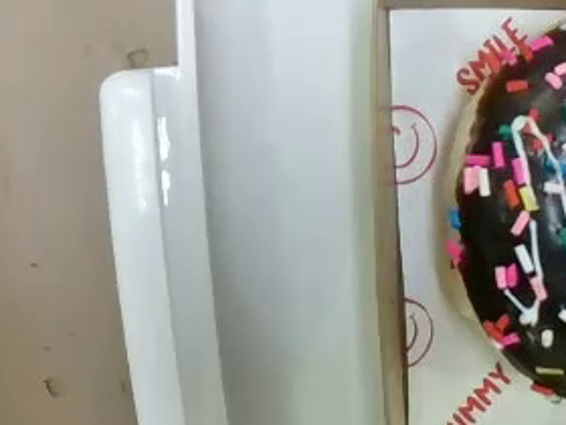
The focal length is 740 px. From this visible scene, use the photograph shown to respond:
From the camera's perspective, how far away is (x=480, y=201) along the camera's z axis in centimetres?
13.6

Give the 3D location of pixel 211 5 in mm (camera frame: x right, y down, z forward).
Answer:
(-16, -44, 153)

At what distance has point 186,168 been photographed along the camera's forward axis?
12.6 centimetres

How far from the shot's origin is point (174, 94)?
123 millimetres

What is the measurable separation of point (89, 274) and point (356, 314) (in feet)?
0.199

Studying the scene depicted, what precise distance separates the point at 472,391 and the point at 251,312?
0.055m

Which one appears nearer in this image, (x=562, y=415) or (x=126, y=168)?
(x=126, y=168)

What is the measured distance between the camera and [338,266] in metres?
0.164

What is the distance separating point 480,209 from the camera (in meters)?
0.136

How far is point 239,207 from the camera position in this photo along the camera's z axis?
161 millimetres

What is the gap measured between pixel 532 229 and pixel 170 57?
0.082 m

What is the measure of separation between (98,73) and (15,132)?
22mm

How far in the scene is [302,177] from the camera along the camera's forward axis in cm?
16.1

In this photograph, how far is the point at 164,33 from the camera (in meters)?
0.153

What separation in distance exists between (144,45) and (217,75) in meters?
0.017

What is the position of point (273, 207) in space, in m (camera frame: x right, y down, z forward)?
(-0.002, -0.001, 0.161)

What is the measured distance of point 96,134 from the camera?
6.09 inches

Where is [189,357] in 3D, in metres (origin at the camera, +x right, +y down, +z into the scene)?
(-0.017, 0.026, 0.131)
